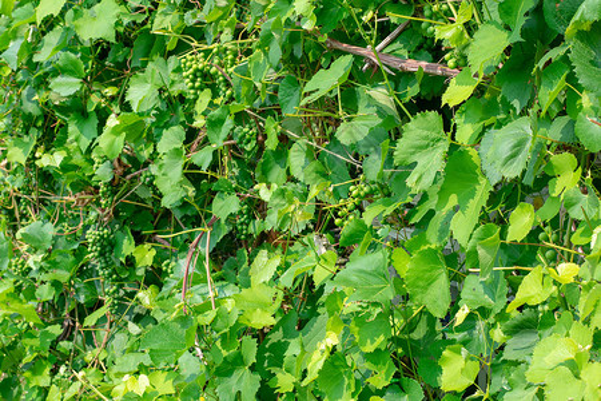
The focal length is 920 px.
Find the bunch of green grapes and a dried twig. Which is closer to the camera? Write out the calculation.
Bunch of green grapes: at (210, 72), depth ≈ 157.4 cm
Dried twig: at (393, 60), depth ≈ 135.6 cm
Compare the depths: 135.6 < 157.4
Answer: dried twig
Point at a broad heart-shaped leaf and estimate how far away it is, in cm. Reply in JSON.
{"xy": [464, 191], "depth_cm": 117.3}
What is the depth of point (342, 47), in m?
1.413
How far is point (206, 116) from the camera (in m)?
1.608
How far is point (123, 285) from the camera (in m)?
1.821
